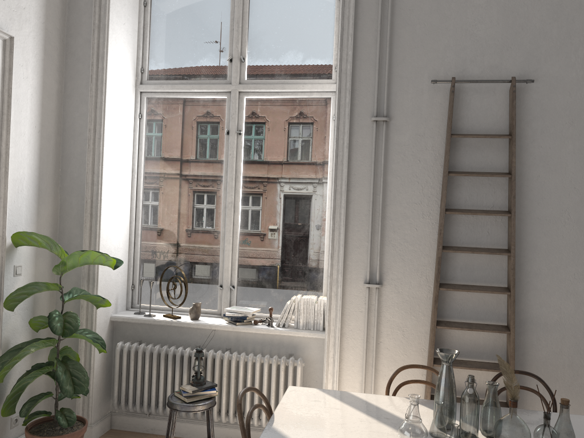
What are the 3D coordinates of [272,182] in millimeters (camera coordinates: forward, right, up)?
(4210, -159, 338)

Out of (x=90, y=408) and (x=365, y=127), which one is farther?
(x=90, y=408)

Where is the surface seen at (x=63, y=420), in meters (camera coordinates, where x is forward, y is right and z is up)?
(3.33, -1.50, -1.30)

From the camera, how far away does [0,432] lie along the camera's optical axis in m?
3.47

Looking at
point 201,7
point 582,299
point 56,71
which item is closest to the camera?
point 582,299

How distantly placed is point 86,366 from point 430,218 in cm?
283

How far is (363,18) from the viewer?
3579 mm

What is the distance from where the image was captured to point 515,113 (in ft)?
10.9

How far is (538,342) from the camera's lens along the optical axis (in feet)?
11.1

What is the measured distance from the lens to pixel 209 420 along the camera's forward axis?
370 centimetres

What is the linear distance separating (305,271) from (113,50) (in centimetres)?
234

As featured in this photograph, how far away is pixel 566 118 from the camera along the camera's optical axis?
3345mm

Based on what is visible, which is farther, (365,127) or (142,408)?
(142,408)

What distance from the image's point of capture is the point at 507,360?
3.38 m

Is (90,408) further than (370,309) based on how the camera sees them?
Yes

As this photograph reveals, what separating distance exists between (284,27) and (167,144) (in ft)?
4.57

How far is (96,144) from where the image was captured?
393cm

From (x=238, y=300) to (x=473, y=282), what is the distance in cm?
188

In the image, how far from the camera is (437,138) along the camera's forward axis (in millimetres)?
3487

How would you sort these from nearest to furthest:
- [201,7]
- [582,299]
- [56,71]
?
[582,299]
[56,71]
[201,7]

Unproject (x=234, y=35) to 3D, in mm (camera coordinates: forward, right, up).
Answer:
(4223, -479, 1572)

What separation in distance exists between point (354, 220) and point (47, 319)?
2.26 metres

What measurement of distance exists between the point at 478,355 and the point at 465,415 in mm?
1154
